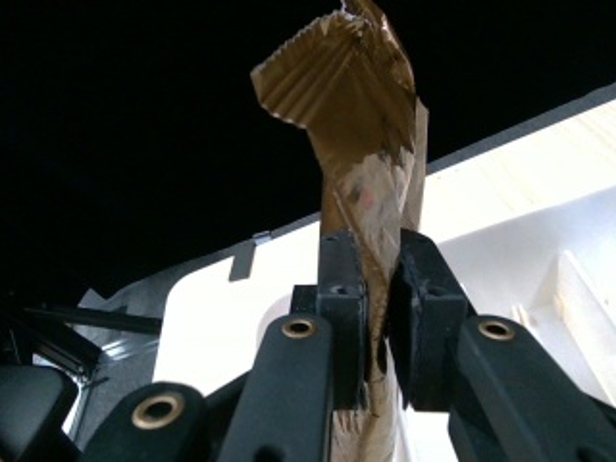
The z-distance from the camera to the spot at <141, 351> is 136.1 centimetres.
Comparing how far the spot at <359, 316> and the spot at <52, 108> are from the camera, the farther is the spot at <52, 108>.
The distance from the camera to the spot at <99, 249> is 125.0 centimetres.
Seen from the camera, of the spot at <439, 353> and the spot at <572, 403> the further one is the spot at <439, 353>.
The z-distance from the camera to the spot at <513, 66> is 86.3 centimetres.
